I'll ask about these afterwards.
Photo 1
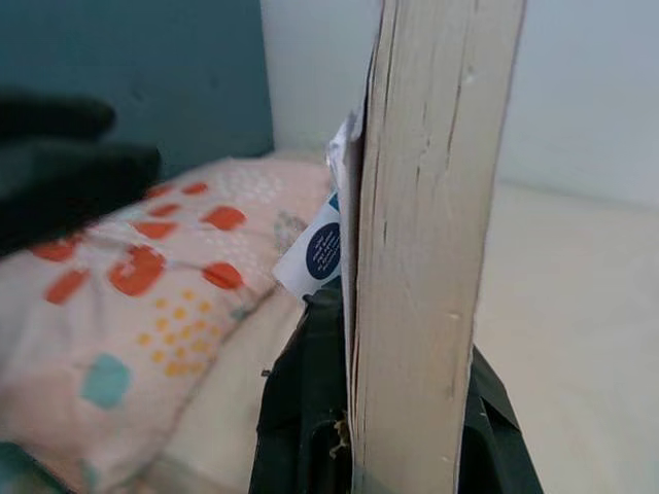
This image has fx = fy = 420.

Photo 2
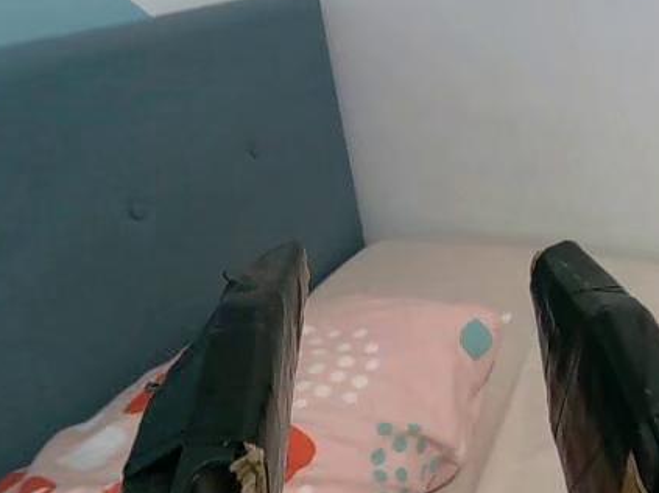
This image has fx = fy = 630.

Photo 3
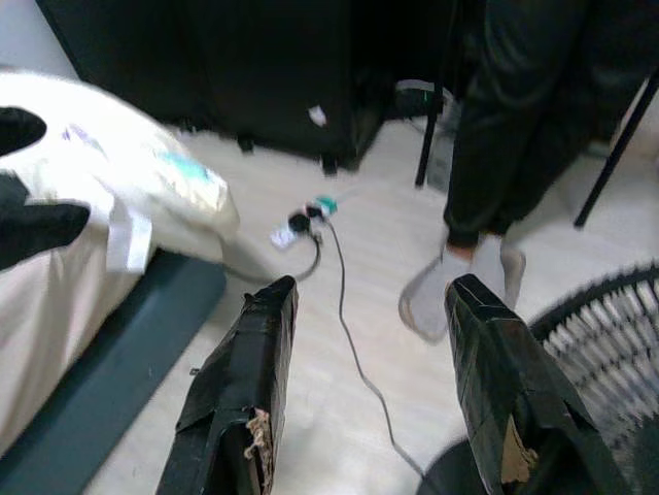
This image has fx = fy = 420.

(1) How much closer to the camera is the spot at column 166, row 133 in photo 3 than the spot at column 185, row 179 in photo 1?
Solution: 6.5 inches
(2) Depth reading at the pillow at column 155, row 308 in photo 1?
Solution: around 20.2 inches
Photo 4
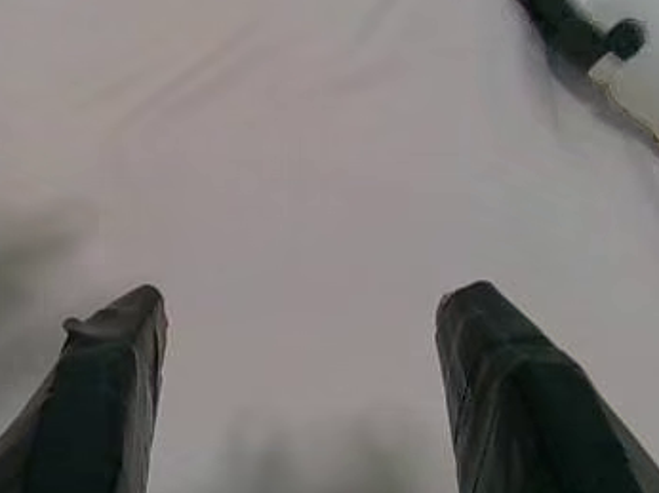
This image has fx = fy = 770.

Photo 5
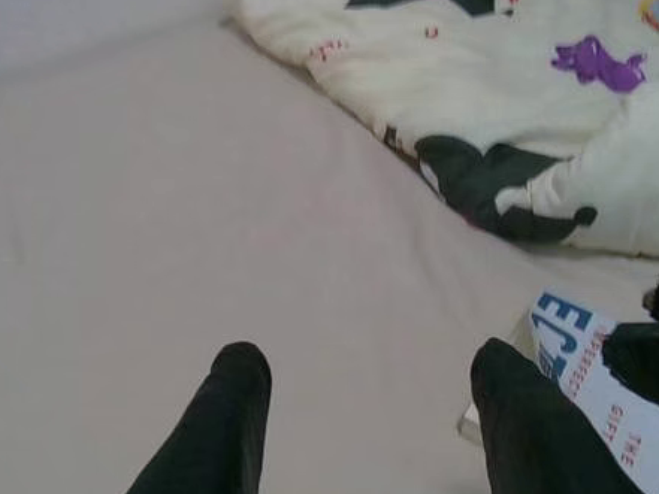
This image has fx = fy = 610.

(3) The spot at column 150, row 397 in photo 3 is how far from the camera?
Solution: around 32.5 inches
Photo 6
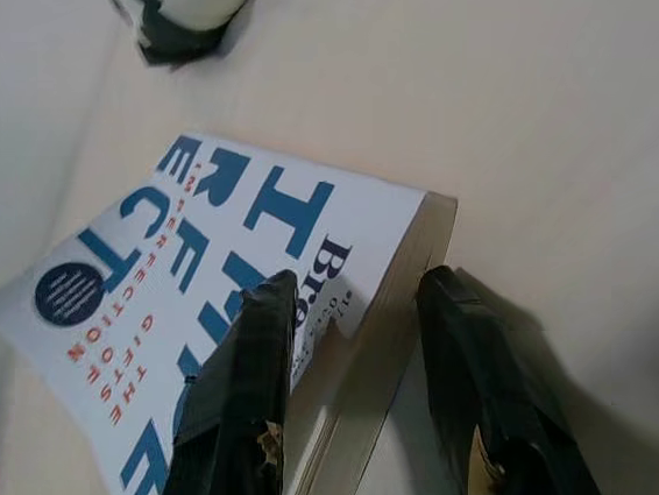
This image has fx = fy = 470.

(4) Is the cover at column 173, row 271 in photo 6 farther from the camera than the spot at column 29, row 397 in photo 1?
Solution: no
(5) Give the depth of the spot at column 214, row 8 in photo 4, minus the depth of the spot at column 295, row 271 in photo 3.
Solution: -22.5 inches
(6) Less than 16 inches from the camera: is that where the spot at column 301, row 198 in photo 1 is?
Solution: no
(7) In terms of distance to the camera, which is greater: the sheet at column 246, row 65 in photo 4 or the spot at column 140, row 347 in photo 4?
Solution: the sheet at column 246, row 65 in photo 4
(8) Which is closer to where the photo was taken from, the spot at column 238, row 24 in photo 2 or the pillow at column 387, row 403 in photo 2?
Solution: the pillow at column 387, row 403 in photo 2
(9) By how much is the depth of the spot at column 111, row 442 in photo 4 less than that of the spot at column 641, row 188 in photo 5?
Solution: 15.8 inches
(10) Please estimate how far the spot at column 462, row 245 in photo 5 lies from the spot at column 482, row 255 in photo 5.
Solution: around 0.8 inches
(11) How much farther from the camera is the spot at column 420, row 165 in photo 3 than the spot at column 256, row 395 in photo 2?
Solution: 39.8 inches
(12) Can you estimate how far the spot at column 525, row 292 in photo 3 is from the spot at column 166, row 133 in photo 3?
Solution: around 30.0 inches
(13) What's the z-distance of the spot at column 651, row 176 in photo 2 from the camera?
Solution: around 32.3 inches
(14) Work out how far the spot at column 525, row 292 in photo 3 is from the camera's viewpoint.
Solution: around 34.8 inches
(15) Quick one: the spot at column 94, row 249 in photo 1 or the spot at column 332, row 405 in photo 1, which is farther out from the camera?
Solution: the spot at column 94, row 249 in photo 1
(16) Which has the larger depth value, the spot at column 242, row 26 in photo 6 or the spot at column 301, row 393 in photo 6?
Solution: the spot at column 242, row 26 in photo 6
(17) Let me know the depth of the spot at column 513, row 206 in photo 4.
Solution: around 14.1 inches
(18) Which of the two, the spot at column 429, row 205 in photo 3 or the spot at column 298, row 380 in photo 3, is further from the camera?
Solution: the spot at column 429, row 205 in photo 3
